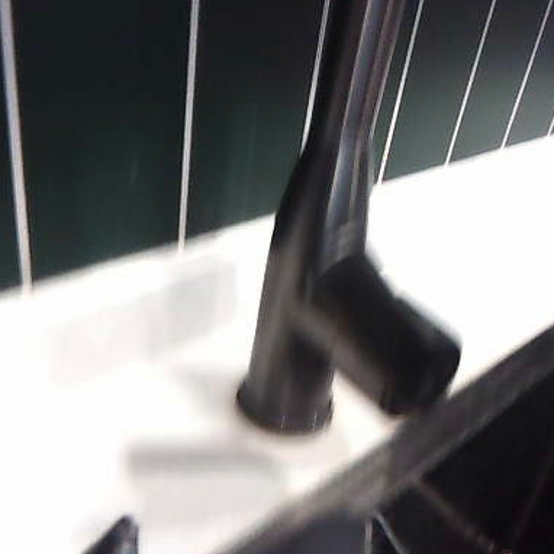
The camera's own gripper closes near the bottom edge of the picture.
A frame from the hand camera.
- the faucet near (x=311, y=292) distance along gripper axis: 16.5 cm
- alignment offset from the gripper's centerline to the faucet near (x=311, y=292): 0.6 cm to the right / 5.4 cm down
